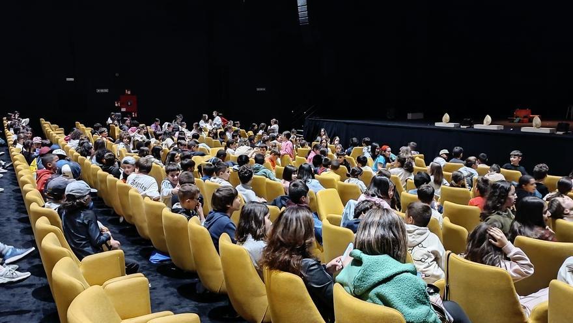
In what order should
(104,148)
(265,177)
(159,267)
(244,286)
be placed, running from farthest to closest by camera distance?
1. (104,148)
2. (265,177)
3. (159,267)
4. (244,286)

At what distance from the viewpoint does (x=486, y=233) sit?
3057mm

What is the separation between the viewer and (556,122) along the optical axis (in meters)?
15.6

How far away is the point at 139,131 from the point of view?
12.9m

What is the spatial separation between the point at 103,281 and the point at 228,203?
1096mm

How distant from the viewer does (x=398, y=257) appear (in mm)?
2367

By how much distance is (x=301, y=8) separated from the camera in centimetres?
1580

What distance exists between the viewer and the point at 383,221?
2.41 metres

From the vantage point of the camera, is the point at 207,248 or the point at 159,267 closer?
the point at 207,248

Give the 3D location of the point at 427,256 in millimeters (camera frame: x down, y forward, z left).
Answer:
(660, 3461, -985)

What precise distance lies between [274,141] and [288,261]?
8.36m

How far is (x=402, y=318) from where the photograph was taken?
2.08m

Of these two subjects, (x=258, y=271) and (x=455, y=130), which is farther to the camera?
(x=455, y=130)

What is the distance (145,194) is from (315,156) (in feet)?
9.93

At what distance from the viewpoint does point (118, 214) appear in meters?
7.07

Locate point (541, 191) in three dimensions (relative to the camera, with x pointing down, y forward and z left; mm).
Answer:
(374, 6180, -3181)

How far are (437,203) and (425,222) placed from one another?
8.13 feet

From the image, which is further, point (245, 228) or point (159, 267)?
point (159, 267)

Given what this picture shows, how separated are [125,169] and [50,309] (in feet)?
9.20

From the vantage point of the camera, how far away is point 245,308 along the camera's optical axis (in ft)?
11.2

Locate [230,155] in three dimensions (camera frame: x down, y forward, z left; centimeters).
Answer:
(-11, 899, 102)

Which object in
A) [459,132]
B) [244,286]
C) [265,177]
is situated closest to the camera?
[244,286]

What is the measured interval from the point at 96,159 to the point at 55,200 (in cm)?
380
